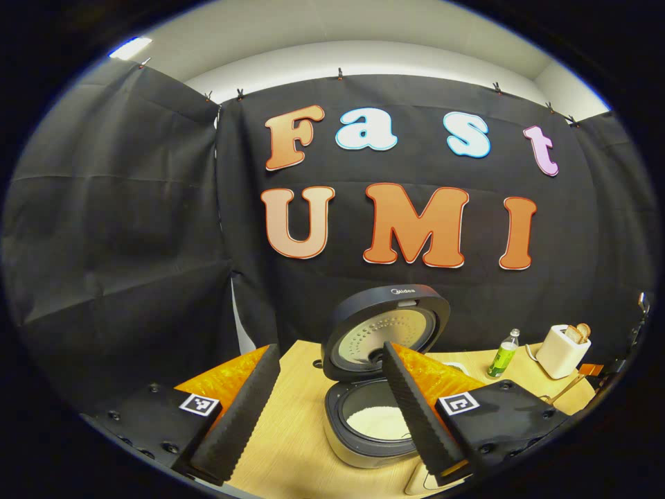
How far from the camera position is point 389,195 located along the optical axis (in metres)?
0.72

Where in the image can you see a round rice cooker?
(368,416)

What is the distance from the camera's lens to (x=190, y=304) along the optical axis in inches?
28.06

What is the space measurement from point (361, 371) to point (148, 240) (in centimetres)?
76.7

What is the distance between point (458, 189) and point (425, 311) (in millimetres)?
565

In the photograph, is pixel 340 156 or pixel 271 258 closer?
pixel 340 156

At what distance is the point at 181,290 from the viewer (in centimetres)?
68.0

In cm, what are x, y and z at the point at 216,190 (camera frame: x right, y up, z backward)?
(-55.9, 32.8, -92.9)

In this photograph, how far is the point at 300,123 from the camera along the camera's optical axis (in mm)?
789

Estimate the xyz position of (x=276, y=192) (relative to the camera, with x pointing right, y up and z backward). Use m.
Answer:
(-0.229, 0.265, -0.853)

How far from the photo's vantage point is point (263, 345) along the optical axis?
1064 millimetres

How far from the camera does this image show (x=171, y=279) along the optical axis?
2.098 feet

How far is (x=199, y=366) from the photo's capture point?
0.70 meters

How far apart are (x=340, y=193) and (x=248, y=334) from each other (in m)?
0.92

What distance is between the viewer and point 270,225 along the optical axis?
88.9 centimetres

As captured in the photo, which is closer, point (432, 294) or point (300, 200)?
point (432, 294)

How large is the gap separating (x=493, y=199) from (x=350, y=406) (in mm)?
835

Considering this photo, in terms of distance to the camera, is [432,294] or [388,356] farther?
[432,294]
